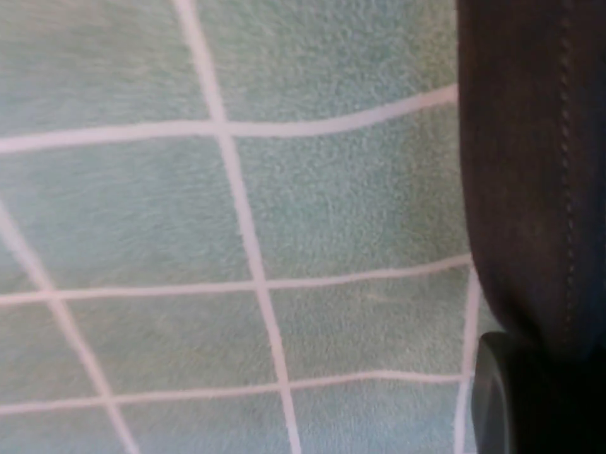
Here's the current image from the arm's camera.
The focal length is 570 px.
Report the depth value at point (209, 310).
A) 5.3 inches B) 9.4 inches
A) 5.3 inches

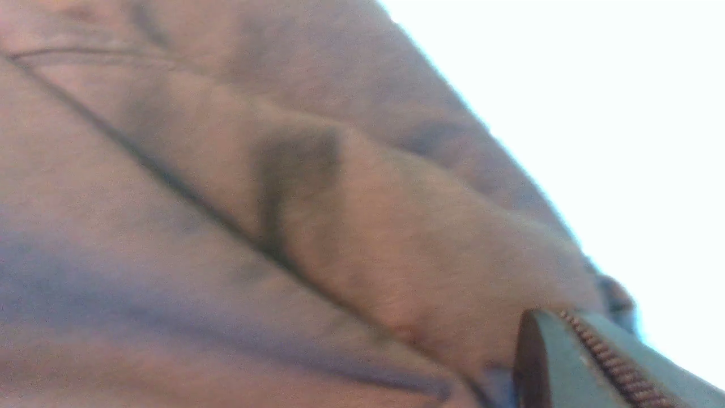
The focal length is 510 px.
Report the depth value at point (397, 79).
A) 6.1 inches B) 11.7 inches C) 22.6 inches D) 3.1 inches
A) 6.1 inches

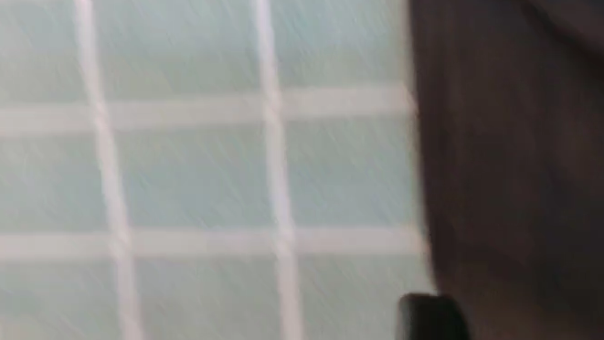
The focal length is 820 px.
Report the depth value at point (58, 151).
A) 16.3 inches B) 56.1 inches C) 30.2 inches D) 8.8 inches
D) 8.8 inches

